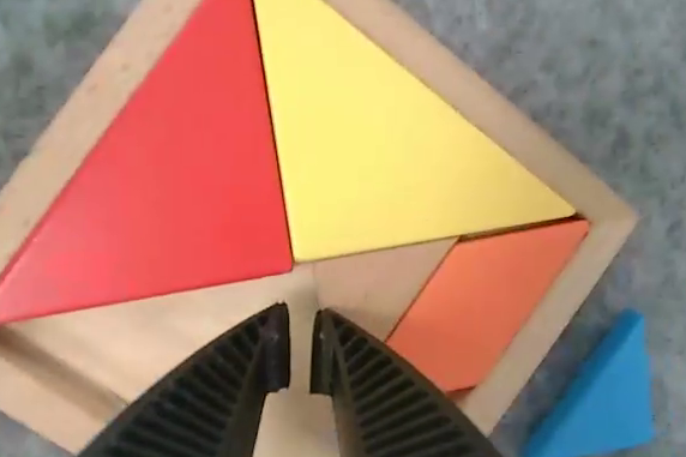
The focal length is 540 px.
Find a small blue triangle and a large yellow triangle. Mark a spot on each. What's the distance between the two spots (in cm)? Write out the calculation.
Small blue triangle: pixel (602, 400), depth ≈ 13.9 cm
Large yellow triangle: pixel (380, 154), depth ≈ 12.2 cm
Gap in the image plane ≈ 8.4 cm
Depth gap = 13.9 - 12.2 = 1.7 cm
Distance = √(gap in the image plane² + depth gap²) = √(8.4² + 1.7²) = 8.6 cm
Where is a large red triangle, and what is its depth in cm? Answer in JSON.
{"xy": [166, 179], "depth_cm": 11.7}
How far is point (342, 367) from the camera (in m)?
0.104
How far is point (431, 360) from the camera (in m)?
0.128
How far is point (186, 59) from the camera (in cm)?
11.6
